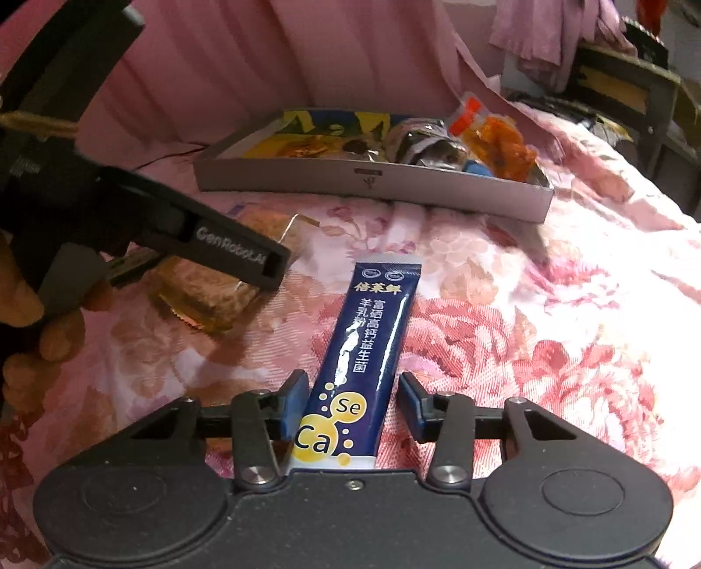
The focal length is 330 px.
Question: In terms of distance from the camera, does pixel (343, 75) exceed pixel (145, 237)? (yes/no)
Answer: Yes

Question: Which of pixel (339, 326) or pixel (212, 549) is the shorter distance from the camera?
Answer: Pixel (212, 549)

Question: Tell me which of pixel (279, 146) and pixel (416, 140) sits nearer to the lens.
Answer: Pixel (416, 140)

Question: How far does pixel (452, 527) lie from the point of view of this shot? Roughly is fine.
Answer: 44 millimetres

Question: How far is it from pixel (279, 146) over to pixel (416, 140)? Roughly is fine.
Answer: 199 millimetres

